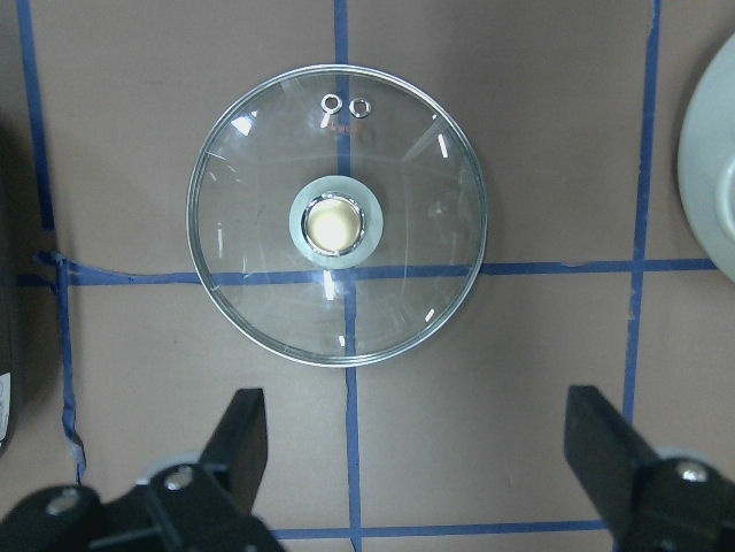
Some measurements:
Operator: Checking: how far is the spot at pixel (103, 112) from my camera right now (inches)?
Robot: It's about 16.1 inches away.
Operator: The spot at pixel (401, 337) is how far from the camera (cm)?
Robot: I'd estimate 44.5 centimetres.
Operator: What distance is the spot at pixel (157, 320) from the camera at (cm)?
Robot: It's roughly 43.8 centimetres from the lens.
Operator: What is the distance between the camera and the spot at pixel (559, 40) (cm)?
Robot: I'd say 40.9 centimetres.
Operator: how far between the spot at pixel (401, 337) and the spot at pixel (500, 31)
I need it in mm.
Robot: It's about 250 millimetres.
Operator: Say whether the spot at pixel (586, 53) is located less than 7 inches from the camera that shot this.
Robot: no
